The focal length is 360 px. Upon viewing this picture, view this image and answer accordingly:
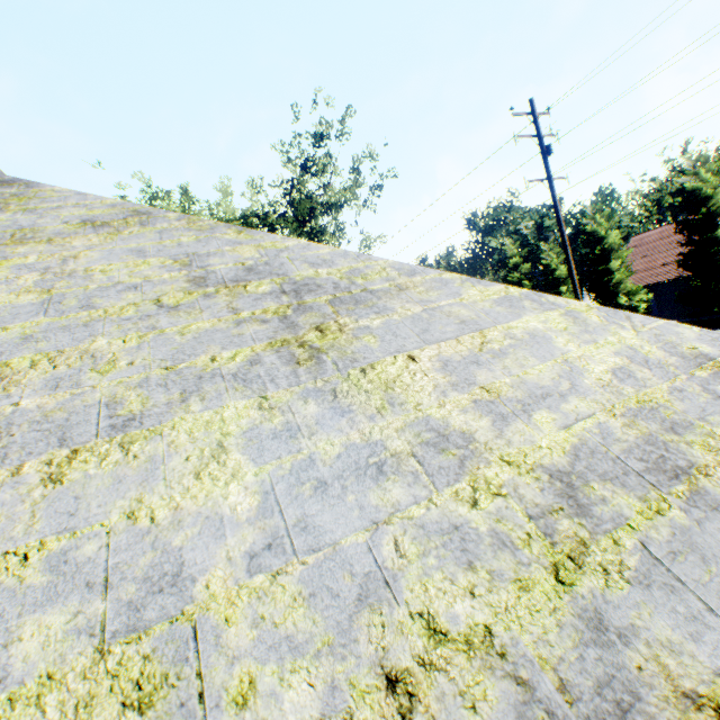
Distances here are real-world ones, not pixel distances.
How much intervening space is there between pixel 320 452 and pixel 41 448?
1013 millimetres

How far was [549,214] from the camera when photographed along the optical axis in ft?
113

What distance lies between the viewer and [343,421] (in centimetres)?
146

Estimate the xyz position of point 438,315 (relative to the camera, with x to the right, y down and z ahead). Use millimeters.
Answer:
(461, -262, 2123)

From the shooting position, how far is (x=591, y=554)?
1.08 metres

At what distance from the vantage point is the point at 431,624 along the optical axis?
925 millimetres

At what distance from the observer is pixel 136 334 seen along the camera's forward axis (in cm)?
188

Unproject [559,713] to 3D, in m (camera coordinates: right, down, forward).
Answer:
(0.44, 0.79, 0.80)

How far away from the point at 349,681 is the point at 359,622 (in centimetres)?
12

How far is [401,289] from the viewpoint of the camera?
2.37 m

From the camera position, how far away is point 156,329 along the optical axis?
193 cm

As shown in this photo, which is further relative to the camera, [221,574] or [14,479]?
[14,479]

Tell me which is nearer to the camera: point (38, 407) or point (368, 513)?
point (368, 513)

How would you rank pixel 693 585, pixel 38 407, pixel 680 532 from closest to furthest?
pixel 693 585
pixel 680 532
pixel 38 407

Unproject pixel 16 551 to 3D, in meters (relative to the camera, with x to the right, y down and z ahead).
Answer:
(-0.98, 0.55, 1.03)

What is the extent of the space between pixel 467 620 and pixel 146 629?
2.66 feet

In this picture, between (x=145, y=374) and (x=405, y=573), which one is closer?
(x=405, y=573)

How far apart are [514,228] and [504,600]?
4330 centimetres

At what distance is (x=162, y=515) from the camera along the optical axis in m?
1.13

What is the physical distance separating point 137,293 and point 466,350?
1.99m

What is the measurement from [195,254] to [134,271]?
0.43 m

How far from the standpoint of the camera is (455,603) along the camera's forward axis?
3.16 ft

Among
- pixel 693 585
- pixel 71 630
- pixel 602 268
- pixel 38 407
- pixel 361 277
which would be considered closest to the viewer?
pixel 71 630
